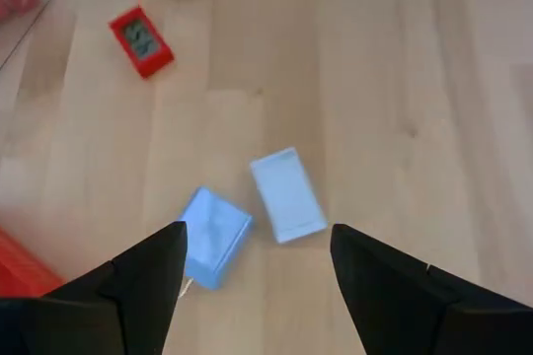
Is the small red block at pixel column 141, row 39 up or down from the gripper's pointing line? up
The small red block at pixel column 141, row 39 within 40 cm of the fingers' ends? yep
